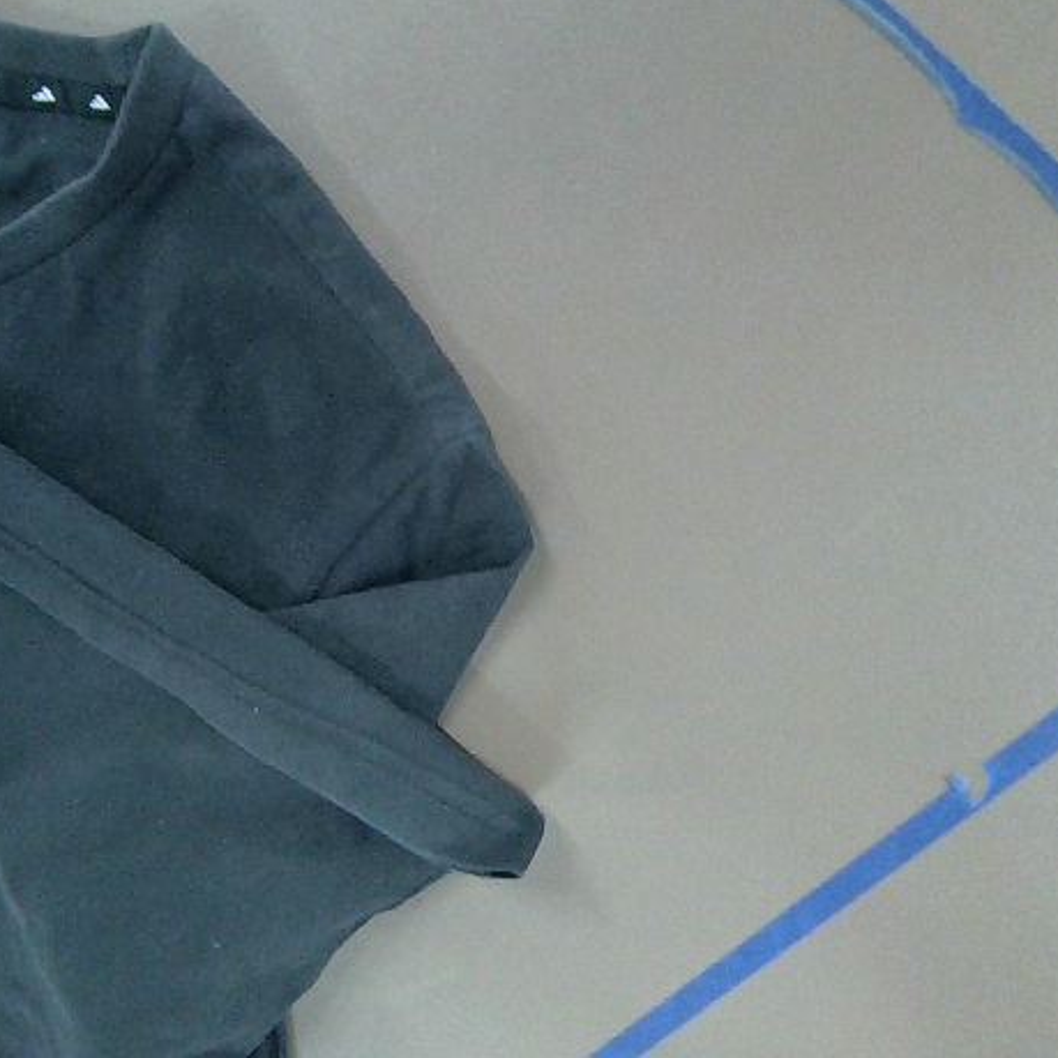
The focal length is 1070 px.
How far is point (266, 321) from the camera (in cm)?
32.2
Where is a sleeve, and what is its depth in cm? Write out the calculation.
Location: (409, 598)
Opposite edges: (352, 667), (519, 502)
Size in the image = √((519 − 352)² + (667 − 502)²) = 235 px
True size ≈ 7.0 cm
Depth = focal length × true size ÷ size in the image = 1070 × 7.0 ÷ 235 = 31.9 cm
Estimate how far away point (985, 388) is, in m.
0.287
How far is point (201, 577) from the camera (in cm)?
31.6
